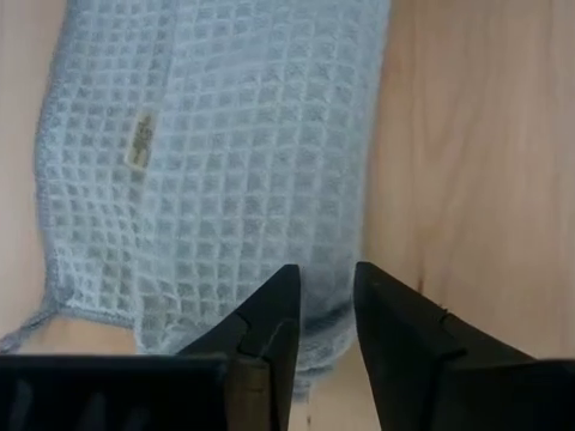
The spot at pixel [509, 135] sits 13.3 cm from the camera.
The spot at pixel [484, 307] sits 13.0 cm from the camera.
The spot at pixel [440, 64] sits 14.1 cm from the camera.
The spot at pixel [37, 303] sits 17.7 cm from the camera.
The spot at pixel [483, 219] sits 13.3 cm from the camera.
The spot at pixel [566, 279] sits 12.4 cm from the camera.
